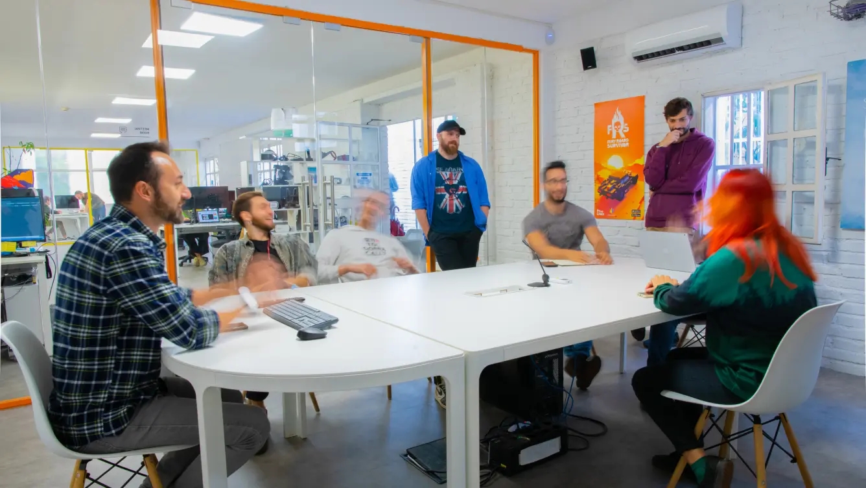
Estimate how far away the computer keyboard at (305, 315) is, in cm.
186.1
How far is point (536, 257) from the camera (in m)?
2.521
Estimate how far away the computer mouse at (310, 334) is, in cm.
163.4
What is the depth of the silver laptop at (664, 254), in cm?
289.3
